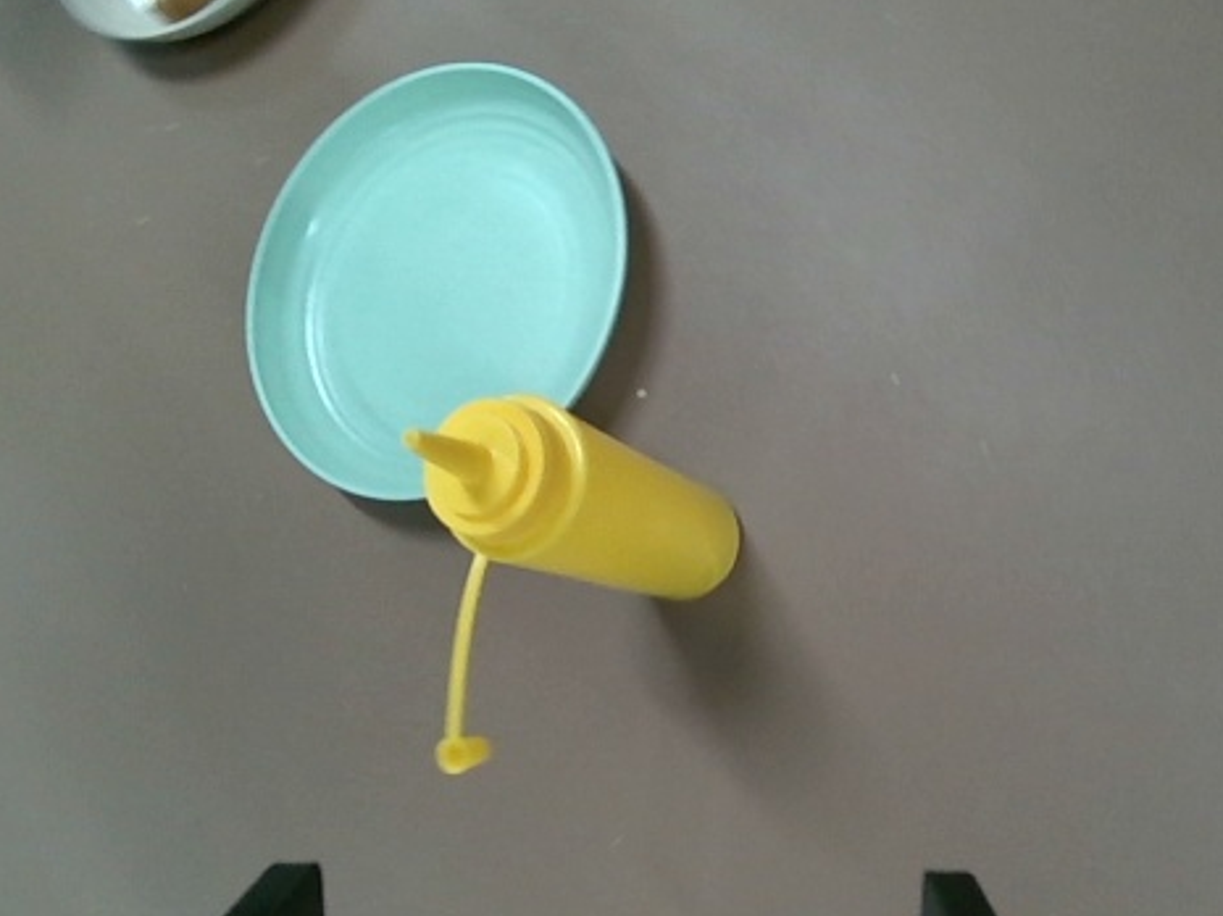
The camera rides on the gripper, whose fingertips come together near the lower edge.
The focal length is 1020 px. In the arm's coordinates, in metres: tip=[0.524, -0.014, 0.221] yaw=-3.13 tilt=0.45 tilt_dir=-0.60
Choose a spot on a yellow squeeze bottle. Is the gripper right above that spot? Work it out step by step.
Yellow squeeze bottle: pixel (543, 490)
Going straight down, the gripper lands at: (887, 760)
Gap right in the picture ≈ -0.059 m
Gap up in the picture ≈ 0.081 m
Picture right, in the arm's axes = (cos(yaw), sin(yaw)) = (cos(-3.13), sin(-3.13)) = (-1.000, -0.012)
Picture up, in the arm's axes = (-sin(yaw), cos(yaw)) = (0.012, -1.000)
Move = gap right × picture right + gap up × picture up = -0.059 × (-1.000, -0.012) + 0.081 × (0.012, -1.000) = (0.060, -0.080) m
Target = tip + move = (0.524, -0.014) + (0.060, -0.080) = (0.584, -0.094) m
Length of the move = √(0.060² + (-0.080)²) = 0.100 m
Lined up (within 0.02 m)? 0.100 ≥ 0.02, so no
